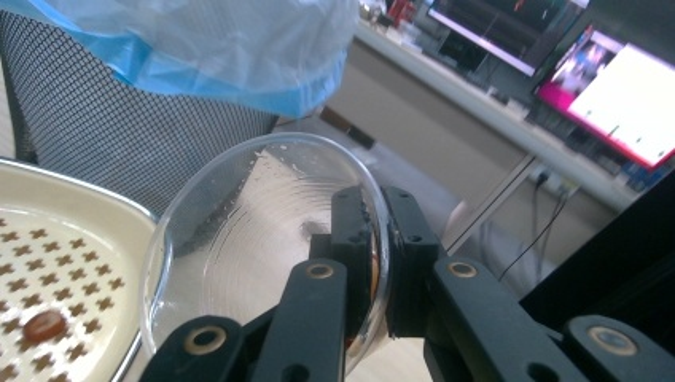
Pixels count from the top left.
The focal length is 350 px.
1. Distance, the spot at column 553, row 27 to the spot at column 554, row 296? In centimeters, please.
112.4 centimeters
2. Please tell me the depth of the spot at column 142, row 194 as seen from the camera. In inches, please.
10.5 inches
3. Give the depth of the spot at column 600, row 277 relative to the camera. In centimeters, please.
115.3 centimeters
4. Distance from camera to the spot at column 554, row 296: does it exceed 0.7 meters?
yes
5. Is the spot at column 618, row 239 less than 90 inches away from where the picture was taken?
yes
